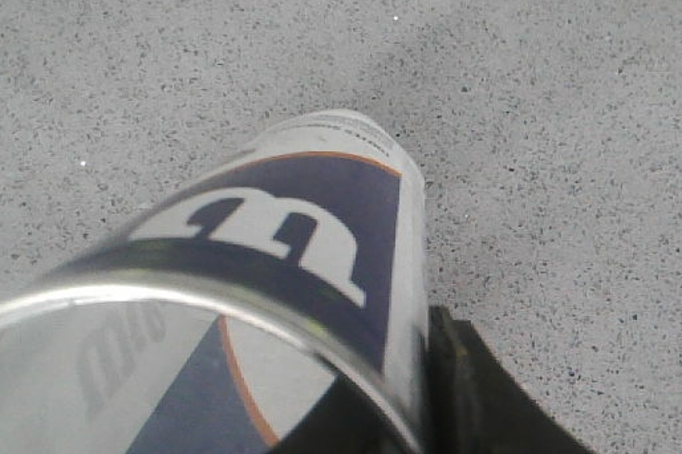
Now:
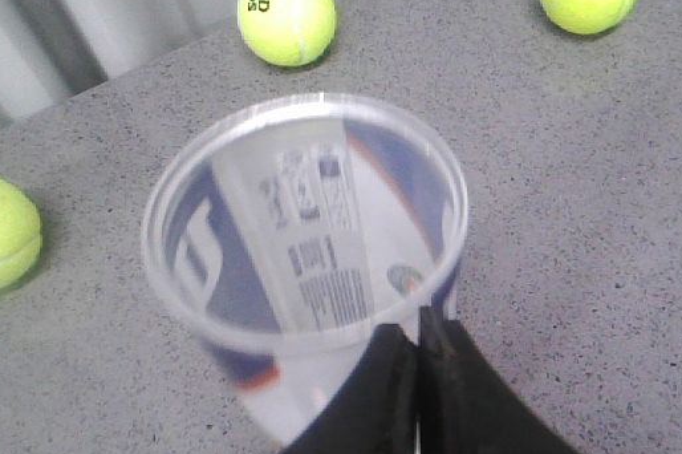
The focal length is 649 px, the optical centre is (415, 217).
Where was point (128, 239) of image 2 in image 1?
out of view
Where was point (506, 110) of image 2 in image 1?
out of view
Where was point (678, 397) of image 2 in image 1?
[513, 201]
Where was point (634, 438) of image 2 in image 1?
[469, 243]
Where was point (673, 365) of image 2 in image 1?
[511, 170]
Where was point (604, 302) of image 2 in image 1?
[449, 106]
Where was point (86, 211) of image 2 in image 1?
out of view
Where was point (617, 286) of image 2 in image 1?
[464, 88]
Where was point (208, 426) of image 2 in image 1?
[13, 255]
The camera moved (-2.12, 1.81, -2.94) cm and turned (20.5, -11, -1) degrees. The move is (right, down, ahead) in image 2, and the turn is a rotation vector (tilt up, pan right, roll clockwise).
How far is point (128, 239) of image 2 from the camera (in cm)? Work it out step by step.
In image 1: out of view, so can't triangulate
Depth by eye ~ 40.2 cm
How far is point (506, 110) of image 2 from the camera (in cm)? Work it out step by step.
In image 1: out of view, so can't triangulate
Depth by eye ~ 44.4 cm
